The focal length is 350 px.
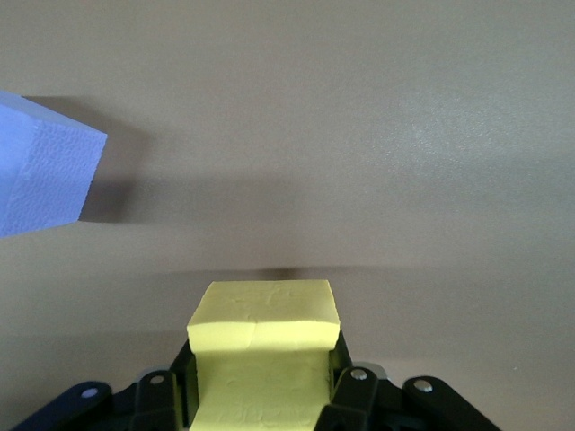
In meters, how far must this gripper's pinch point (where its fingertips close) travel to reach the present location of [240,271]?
0.069

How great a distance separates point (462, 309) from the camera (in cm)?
22.5

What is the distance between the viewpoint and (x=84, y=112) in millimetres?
214

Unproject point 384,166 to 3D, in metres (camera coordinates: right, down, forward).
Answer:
(0.059, -0.031, 0.214)

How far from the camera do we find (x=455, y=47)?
204 mm

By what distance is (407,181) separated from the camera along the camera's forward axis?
0.707ft

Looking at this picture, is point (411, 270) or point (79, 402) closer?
point (79, 402)

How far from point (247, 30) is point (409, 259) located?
0.567 feet

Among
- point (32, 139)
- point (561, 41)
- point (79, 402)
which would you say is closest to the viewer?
point (79, 402)

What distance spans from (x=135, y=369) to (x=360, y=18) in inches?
10.51

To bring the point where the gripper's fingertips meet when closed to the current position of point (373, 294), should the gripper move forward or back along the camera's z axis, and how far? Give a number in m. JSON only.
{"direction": "forward", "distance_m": 0.062}

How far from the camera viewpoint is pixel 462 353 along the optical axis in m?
0.229

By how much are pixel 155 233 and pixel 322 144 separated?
12.0 cm

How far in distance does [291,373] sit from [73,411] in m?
0.070

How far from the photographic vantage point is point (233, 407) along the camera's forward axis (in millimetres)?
127

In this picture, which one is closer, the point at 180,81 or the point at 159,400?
the point at 159,400

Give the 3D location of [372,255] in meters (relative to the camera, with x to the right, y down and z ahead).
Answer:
(0.053, 0.025, 0.222)

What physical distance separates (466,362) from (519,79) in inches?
7.17

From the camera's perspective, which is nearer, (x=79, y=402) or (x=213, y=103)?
(x=79, y=402)

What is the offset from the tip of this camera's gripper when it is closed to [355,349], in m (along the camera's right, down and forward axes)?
(0.054, 0.029, 0.067)

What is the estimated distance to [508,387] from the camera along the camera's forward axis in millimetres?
232

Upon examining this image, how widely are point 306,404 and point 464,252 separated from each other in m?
0.147

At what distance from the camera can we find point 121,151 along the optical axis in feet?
0.711

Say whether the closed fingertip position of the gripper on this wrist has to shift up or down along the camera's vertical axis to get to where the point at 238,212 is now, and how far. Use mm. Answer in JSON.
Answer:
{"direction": "up", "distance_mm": 63}

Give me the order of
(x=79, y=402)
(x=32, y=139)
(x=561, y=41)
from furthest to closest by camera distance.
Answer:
(x=561, y=41) → (x=32, y=139) → (x=79, y=402)

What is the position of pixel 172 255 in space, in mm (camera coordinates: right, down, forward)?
(-76, 25, 224)

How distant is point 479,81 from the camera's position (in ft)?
0.677
